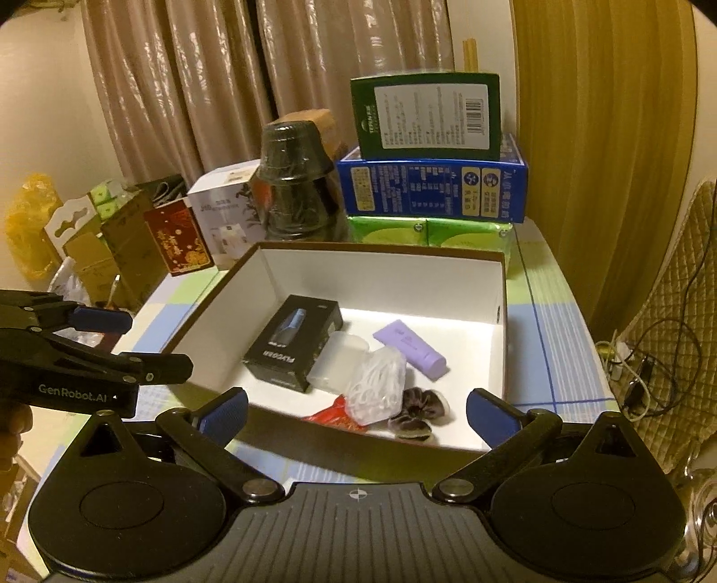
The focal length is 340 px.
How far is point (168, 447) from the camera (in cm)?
7.5
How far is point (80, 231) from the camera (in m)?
1.036
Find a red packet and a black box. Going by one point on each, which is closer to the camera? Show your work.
Red packet: pixel (334, 415), depth ≈ 34.5 cm
Black box: pixel (290, 343), depth ≈ 40.7 cm
Compare the depths: 34.5 < 40.7
Closer to the camera: red packet
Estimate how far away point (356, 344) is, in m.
0.444
